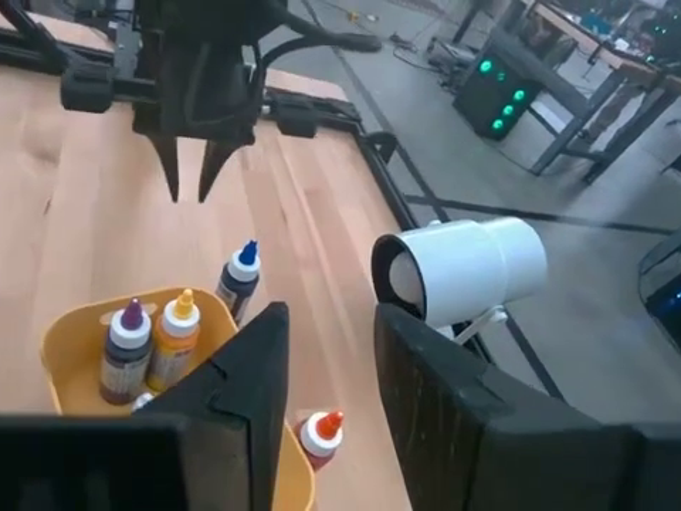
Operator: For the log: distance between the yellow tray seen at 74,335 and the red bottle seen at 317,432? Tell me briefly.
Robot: approx 0.195 m
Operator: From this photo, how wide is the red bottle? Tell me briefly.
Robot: Just about 0.029 m.
